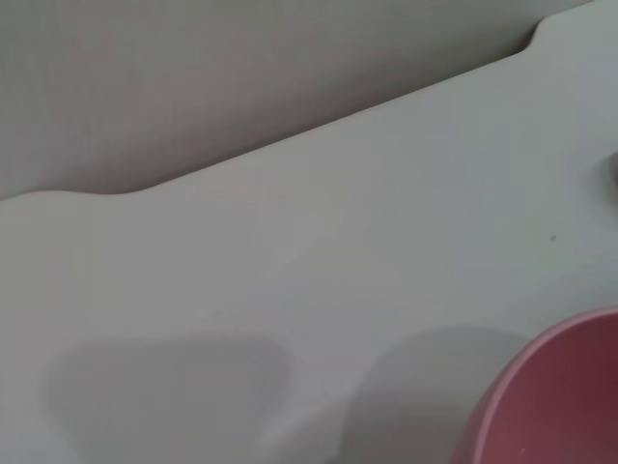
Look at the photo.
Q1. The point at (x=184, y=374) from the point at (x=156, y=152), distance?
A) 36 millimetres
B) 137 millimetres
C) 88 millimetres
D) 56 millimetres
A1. B

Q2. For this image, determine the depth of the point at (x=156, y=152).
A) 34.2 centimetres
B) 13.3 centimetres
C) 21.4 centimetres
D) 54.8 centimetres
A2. A

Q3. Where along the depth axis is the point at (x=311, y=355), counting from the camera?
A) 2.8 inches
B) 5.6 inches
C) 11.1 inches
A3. C

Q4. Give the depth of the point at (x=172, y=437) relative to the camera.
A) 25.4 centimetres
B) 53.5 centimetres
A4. A

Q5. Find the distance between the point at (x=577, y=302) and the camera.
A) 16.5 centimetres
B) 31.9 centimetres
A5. B

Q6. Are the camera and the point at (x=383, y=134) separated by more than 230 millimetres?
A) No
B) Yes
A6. B

